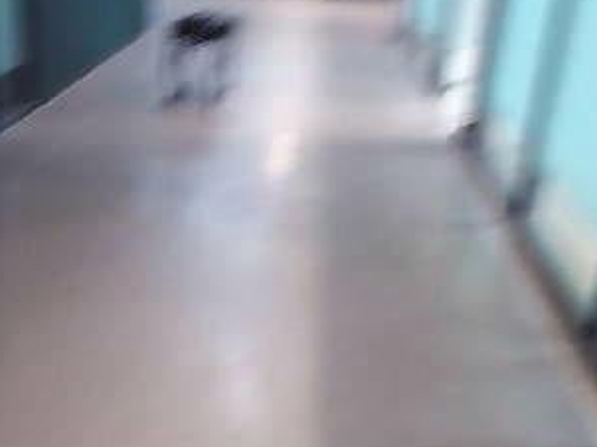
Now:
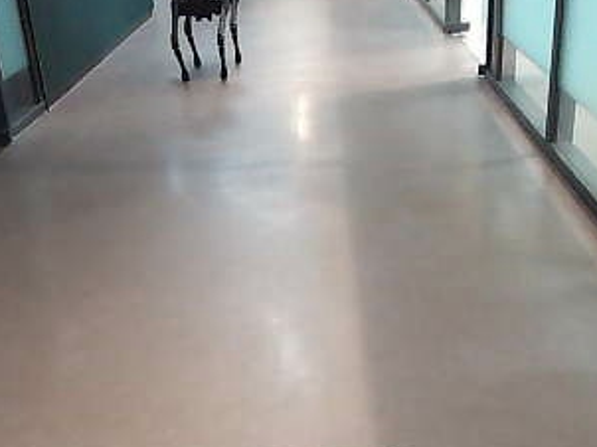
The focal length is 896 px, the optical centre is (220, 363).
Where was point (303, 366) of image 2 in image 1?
[254, 405]
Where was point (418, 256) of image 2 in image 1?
[377, 309]
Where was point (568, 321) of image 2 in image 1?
[512, 392]
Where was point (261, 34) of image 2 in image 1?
[255, 65]
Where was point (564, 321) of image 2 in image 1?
[509, 391]
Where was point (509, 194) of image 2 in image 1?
[471, 259]
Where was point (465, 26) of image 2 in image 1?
[452, 86]
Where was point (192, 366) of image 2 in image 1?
[145, 392]
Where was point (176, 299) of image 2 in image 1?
[137, 322]
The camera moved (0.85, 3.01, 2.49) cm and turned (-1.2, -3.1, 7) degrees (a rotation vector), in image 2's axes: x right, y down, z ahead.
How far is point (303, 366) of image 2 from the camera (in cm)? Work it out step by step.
Match in image 1: (254, 405)
Lens distortion: small
Without the rotation = (254, 405) rotated by (1.2, 3.1, -7) degrees = (306, 379)
Parallax in y = 379 - 366 = 13 px
Pixels from centre = 379 - 363 = 16 px
Depth = (focal length * move down - pixels from centre * move ahead) / parallax = (896 * 3.01 - 16 * 2.49) / 13 = (2696.96 - 39.84) / 13 = 2657.12 / 13 = 204.4 cm
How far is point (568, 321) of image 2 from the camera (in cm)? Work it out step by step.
Match in image 1: (512, 392)
Lens distortion: small
Without the rotation = (512, 392) rotated by (1.2, 3.1, -7) degrees = (567, 334)
Parallax in y = 334 - 321 = 13 px
Pixels from centre = 334 - 363 = -29 px
Depth = (focal length * move down - pixels from centre * move ahead) / parallax = (896 * 3.01 - (-29) * 2.49) / 13 = (2696.96 - (-72.21)) / 13 = 2769.17 / 13 = 213.0 cm
